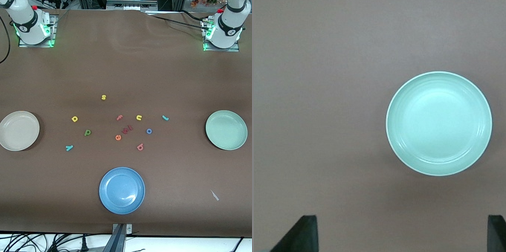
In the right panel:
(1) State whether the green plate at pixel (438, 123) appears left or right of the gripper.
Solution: Going by the photo, right.
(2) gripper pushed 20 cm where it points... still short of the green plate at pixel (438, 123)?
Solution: yes
